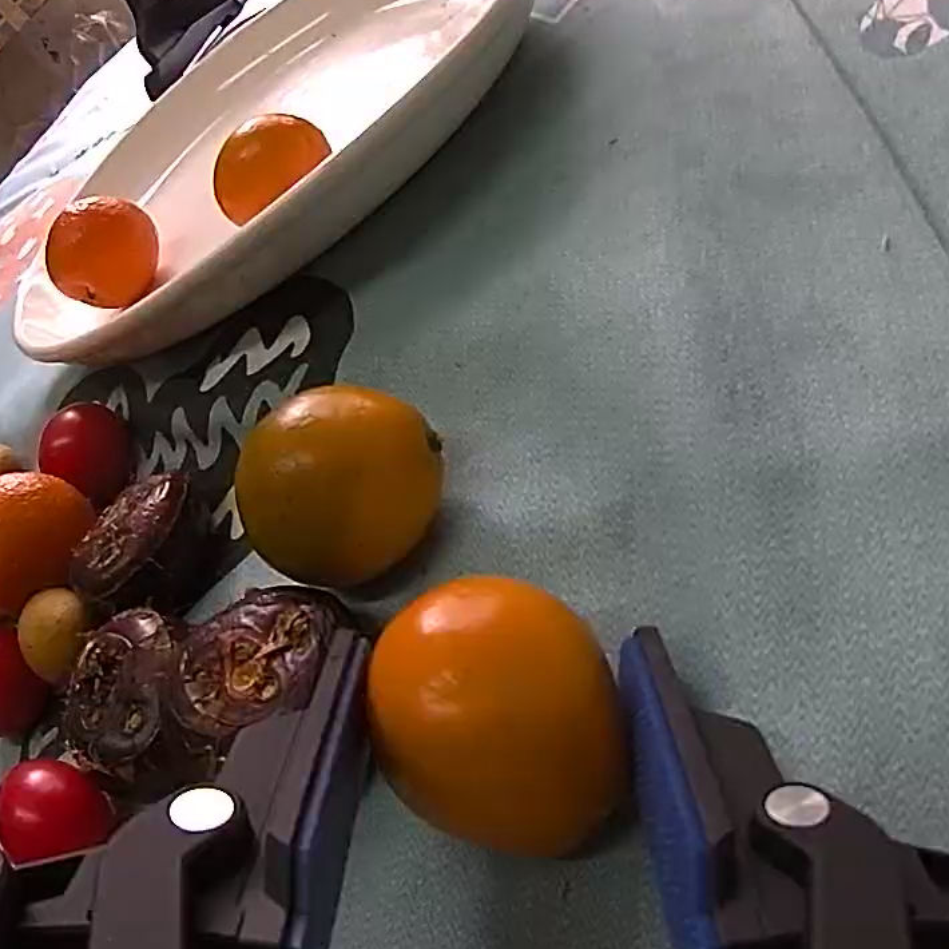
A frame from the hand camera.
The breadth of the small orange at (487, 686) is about 3 centimetres.
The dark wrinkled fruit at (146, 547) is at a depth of 18 centimetres.
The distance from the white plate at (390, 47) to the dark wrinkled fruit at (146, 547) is 24 centimetres.
